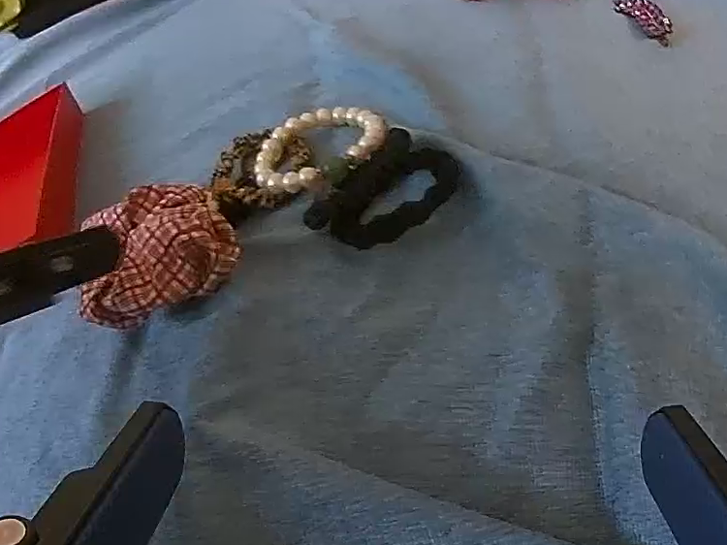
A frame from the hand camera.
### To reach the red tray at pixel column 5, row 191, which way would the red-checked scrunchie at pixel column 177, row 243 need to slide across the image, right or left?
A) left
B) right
A

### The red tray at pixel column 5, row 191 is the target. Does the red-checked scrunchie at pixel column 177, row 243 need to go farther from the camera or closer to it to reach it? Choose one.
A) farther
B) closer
A

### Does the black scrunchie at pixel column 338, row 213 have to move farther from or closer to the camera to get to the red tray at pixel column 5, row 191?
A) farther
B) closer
A

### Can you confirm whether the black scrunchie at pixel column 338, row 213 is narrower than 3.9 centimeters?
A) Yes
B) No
B

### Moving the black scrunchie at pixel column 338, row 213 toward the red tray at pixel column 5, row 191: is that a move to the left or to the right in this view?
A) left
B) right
A

